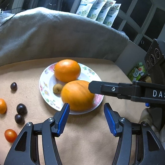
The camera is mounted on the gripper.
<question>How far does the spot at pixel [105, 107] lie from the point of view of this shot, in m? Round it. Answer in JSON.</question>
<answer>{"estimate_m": 0.11}</answer>
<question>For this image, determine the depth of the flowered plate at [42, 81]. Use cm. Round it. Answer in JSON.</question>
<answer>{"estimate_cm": 18}</answer>
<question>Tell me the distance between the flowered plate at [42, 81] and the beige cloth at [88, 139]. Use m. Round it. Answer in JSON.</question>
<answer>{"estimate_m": 0.18}</answer>
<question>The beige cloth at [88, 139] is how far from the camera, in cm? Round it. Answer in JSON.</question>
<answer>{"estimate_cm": 14}</answer>
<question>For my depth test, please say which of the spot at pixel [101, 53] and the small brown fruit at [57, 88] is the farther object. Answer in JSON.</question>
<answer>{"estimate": "spot at pixel [101, 53]"}</answer>
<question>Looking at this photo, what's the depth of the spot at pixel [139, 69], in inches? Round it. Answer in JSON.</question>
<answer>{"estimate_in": 23}</answer>
